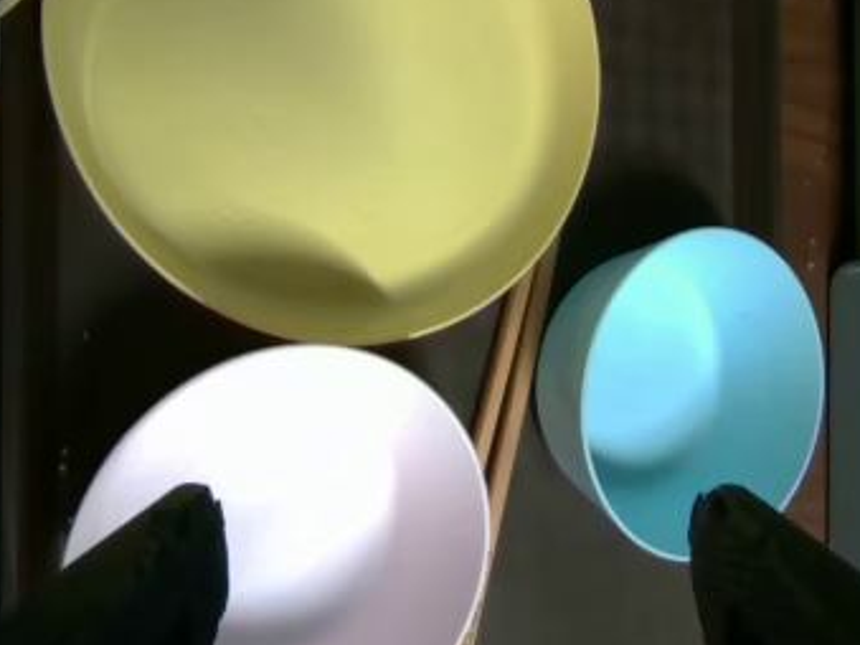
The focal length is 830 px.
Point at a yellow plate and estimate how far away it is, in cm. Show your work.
Location: (323, 29)
Opposite edges: (46, 60), (597, 60)
Size in the image = 597 - 46 = 551 px
Physical size ≈ 18.4 cm
Distance from the camera = focal length × physical size / size in the image = 830 × 18.4 / 551 = 27.7 cm
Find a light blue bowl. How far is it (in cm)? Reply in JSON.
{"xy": [683, 366], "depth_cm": 35.4}
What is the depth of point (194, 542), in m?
0.09
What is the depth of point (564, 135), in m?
0.31
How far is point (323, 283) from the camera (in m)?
0.27
